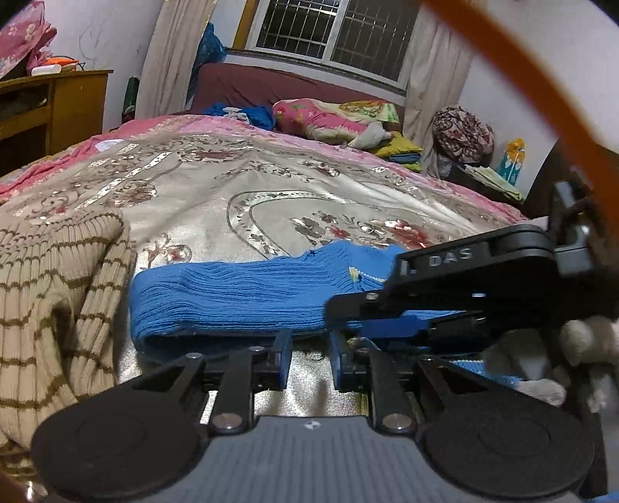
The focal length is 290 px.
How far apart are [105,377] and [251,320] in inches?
3.83

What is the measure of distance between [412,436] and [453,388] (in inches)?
1.14

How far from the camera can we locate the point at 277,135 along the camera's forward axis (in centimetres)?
104.8

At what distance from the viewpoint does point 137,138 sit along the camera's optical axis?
24.61 inches

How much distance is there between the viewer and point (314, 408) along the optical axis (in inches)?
6.59

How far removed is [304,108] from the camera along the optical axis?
1567mm

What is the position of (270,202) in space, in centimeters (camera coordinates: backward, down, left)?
(-41.9, -9.9, 6.2)

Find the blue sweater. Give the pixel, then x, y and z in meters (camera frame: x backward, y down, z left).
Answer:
(240,302), at (-0.193, 0.023, 0.049)

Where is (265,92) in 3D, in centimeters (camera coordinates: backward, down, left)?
(-175.9, -124.9, 32.6)

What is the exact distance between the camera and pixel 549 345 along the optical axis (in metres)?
0.119

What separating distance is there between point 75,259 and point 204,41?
7.591 ft

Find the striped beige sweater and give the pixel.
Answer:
[50, 310]

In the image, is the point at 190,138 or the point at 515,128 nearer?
the point at 190,138

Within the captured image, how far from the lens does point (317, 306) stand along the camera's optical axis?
208mm

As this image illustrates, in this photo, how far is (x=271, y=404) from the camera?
0.163 m

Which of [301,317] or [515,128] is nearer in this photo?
[301,317]

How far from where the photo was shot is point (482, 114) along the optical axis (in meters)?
1.757

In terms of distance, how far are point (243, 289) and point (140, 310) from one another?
77mm

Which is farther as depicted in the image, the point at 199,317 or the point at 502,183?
the point at 502,183
